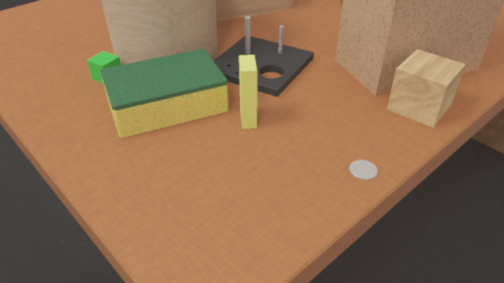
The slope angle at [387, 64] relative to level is 90 deg.
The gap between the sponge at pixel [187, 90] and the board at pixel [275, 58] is 0.7 cm.
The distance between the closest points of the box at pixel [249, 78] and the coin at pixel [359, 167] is 10.0 cm.
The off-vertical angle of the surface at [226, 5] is 0 deg.
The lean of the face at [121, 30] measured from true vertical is 1 deg.
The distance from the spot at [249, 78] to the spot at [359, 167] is 12.8 cm.
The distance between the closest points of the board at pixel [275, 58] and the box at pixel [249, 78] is 3.7 cm.
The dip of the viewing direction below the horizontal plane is 40 deg.
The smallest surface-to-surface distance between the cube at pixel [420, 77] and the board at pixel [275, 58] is 11.1 cm.
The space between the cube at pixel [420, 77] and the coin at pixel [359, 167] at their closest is 8.7 cm.
